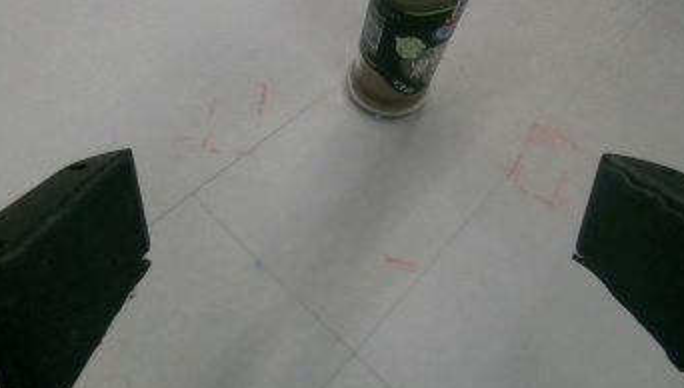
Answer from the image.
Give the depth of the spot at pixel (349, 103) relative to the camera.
0.217 m
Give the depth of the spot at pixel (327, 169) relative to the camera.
0.196 m
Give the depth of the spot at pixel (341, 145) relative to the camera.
0.204 m
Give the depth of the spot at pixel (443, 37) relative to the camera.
0.179 m
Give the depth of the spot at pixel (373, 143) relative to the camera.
0.207 m
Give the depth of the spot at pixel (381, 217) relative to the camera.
0.188 m
